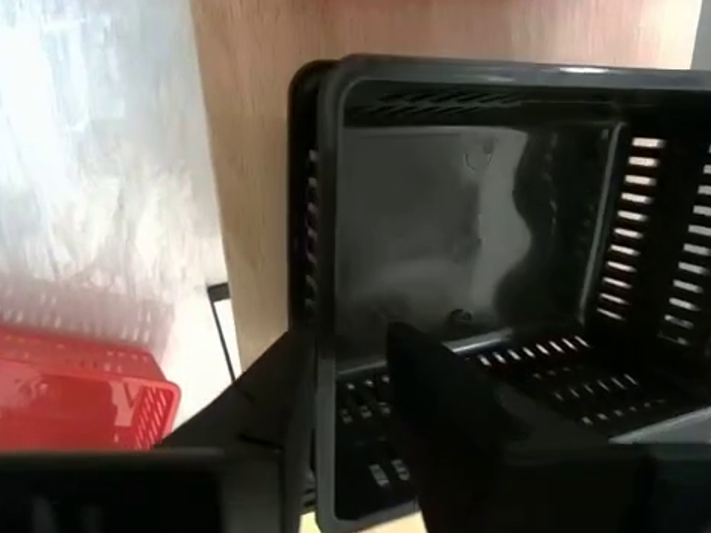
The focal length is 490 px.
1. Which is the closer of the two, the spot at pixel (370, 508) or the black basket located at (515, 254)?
I'd say the spot at pixel (370, 508).
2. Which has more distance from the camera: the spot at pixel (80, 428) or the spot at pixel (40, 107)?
The farther one is the spot at pixel (80, 428).
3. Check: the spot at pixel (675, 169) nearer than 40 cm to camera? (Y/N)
Y.
